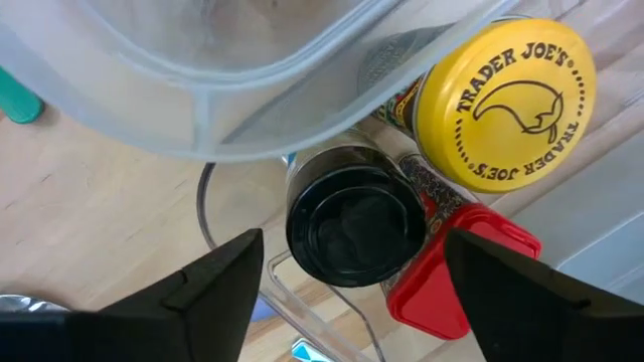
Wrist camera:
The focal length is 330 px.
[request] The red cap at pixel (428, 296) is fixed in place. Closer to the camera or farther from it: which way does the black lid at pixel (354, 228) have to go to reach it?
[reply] Farther.
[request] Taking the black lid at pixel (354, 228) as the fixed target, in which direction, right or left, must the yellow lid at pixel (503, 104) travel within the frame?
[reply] Left.
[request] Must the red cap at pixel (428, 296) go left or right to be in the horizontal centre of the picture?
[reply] Left.
